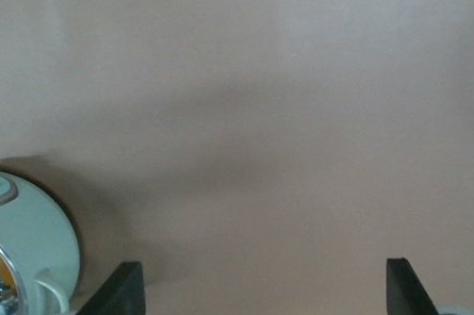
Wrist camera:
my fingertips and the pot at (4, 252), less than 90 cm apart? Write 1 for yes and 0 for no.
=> 1
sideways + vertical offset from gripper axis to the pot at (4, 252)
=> 30.4 cm to the left, 12.3 cm down
